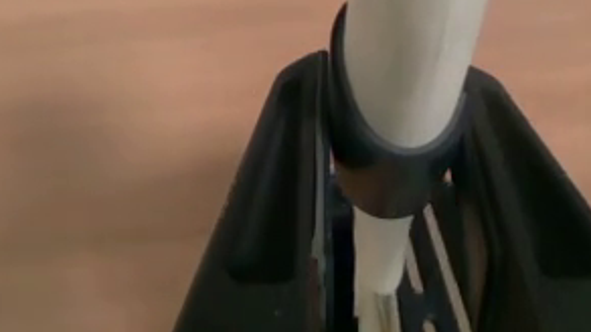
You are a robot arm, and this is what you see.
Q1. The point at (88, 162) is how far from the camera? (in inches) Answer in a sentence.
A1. From the lens, the point at (88, 162) is about 20.4 inches away.

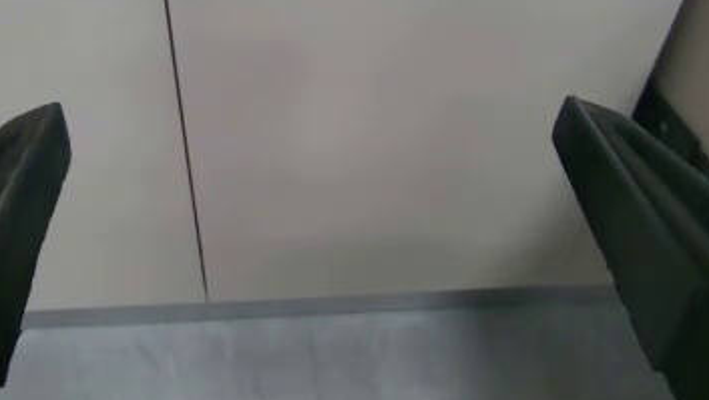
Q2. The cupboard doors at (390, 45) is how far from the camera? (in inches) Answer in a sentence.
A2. From the lens, the cupboard doors at (390, 45) is about 20.8 inches away.

